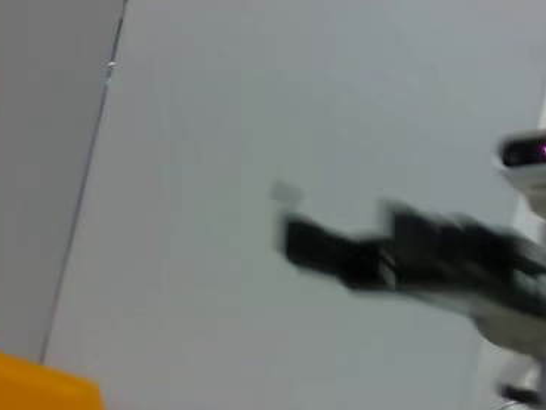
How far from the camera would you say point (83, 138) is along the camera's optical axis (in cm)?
85.9

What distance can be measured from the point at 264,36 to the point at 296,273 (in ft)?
0.73

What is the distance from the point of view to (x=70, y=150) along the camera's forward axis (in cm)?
83.7

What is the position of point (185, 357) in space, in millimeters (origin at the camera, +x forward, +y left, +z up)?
(851, 83, -145)

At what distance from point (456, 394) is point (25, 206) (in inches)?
16.29

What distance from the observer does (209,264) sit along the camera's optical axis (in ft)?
2.79

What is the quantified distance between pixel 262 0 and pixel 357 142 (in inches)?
6.37

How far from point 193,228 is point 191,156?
0.228ft

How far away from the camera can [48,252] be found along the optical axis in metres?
0.84

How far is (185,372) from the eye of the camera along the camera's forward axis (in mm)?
849

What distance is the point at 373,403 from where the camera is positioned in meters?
0.82

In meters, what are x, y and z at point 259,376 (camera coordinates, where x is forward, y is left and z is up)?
(0.836, 0.012, -0.160)

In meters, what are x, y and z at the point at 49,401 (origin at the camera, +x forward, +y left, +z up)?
(0.523, 0.131, -0.116)

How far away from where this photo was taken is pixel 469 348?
0.80m

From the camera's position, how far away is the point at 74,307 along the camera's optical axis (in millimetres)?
875

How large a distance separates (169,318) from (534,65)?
40.2 cm

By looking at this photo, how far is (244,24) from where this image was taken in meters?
0.86

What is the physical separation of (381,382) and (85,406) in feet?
1.20
